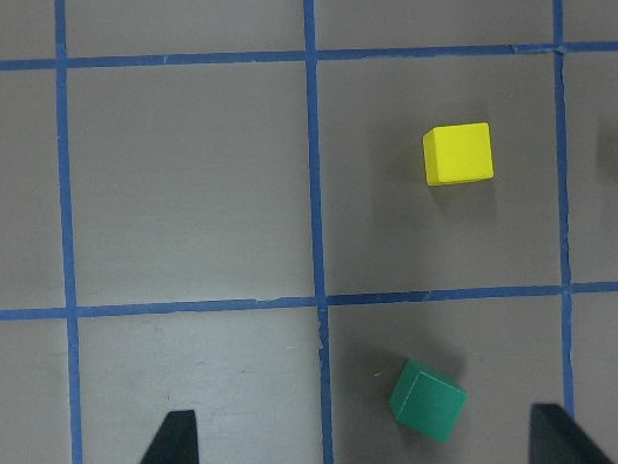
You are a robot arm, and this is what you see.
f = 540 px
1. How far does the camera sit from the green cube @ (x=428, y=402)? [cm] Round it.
48 centimetres, roughly.
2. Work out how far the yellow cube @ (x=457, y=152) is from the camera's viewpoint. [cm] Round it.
48 centimetres from the camera.
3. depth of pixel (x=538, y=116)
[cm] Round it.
Maybe 53 centimetres.
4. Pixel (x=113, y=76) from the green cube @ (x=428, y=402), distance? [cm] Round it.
~42 centimetres
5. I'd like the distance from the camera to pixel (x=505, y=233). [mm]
Close to 532 millimetres.
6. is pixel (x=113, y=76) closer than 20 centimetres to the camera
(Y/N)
N
